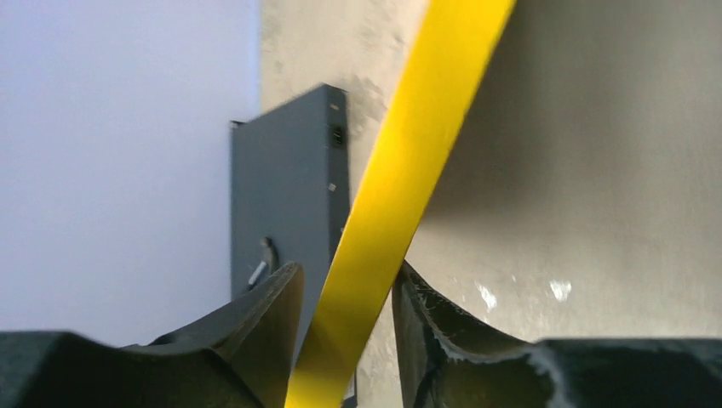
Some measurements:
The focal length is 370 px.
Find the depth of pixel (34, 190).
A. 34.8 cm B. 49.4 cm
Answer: B. 49.4 cm
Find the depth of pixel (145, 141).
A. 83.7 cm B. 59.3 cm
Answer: B. 59.3 cm
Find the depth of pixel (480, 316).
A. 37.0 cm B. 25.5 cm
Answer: A. 37.0 cm
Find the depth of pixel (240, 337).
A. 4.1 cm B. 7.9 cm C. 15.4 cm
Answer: B. 7.9 cm
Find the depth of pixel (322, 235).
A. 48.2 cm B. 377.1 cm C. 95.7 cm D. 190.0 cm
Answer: A. 48.2 cm
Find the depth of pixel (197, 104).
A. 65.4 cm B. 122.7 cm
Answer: A. 65.4 cm
